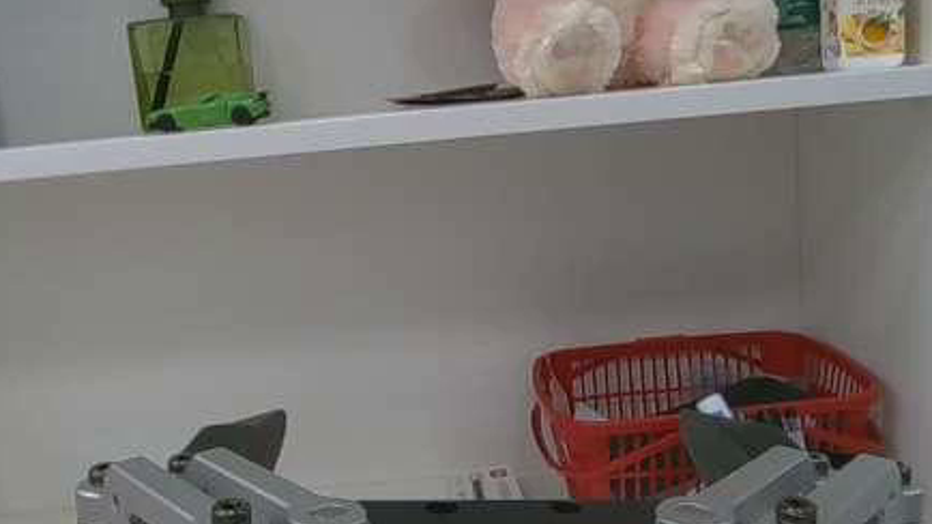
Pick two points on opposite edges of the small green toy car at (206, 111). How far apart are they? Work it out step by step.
Real size: about 7.9 cm
Opposite edges: (148, 116), (270, 106)
Apparent size = sqrt((270 - 148)^2 + (116 - 106)^2) = 122 px
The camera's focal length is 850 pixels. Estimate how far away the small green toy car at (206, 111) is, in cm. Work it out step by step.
Depth = focal length * real size / apparent size = 850 * 7.9 / 122 = 55.0 cm
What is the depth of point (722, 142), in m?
0.74
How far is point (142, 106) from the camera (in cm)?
68.2
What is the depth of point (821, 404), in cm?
59.5
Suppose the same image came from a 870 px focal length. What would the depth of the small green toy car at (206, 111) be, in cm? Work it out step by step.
Depth = focal length * real size / apparent size = 870 * 7.9 / 122 = 56.3 cm
